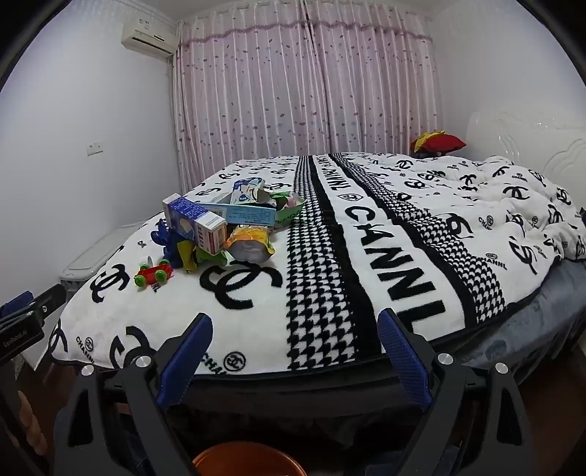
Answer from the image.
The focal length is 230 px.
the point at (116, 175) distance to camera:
129 cm
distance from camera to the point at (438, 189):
65 cm
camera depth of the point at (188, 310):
26 cm
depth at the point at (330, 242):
38 cm
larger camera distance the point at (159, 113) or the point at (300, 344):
the point at (159, 113)
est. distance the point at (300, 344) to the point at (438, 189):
73 cm
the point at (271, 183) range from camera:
85 cm
